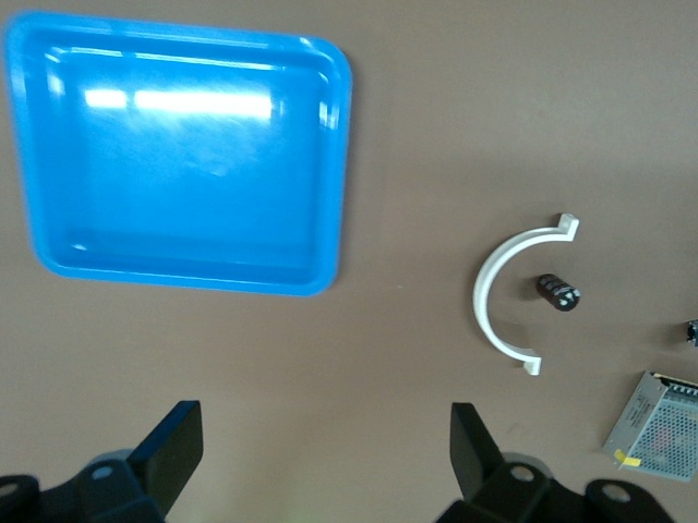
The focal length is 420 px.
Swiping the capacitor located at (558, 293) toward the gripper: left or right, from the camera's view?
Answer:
left
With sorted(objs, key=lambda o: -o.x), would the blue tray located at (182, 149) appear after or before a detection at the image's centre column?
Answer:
after
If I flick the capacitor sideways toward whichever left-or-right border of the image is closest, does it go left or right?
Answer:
right
